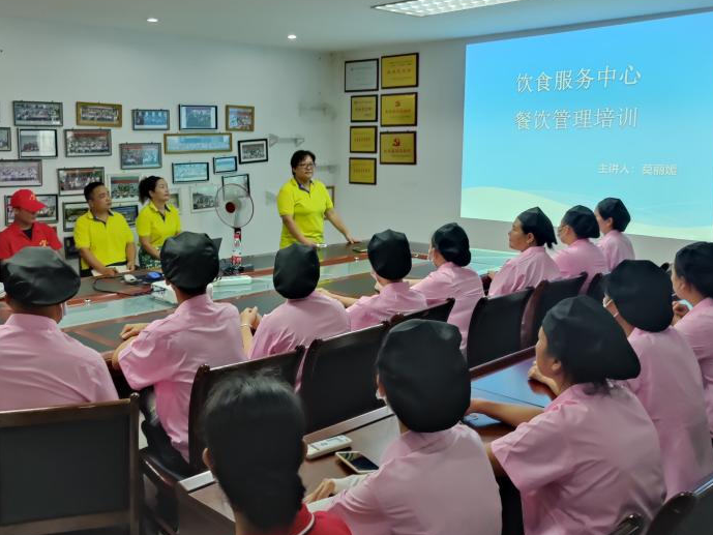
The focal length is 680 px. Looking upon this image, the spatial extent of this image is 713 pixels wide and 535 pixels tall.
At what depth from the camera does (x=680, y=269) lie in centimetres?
273

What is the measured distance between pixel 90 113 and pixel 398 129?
133 inches

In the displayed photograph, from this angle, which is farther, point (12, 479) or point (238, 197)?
point (238, 197)

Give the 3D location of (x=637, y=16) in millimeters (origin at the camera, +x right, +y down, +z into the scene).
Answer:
(2337, -2107, 5825)

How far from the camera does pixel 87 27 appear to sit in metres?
5.81

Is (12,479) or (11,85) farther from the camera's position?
(11,85)

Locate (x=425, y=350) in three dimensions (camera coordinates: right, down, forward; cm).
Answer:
(14, 17, 147)

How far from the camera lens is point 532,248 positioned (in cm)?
409

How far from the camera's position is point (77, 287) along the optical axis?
2097 mm

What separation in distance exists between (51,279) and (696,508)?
1.80 meters

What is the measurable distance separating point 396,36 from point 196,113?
217 centimetres

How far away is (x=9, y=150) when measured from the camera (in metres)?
5.48

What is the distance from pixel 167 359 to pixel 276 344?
0.48m

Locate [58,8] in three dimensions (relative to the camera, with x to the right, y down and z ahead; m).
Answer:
(-2.31, -2.01, 5.02)

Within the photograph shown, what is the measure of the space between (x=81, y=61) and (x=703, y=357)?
536 cm

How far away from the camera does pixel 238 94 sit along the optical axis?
7096mm

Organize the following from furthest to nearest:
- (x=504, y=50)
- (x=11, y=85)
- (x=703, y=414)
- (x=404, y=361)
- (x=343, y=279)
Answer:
(x=504, y=50) → (x=11, y=85) → (x=343, y=279) → (x=703, y=414) → (x=404, y=361)

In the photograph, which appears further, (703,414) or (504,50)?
(504,50)

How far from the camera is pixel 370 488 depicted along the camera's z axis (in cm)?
142

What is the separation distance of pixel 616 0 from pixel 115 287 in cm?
413

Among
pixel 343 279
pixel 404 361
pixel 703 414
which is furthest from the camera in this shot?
pixel 343 279

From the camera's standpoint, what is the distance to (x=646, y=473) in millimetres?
1665

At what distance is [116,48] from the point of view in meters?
6.04
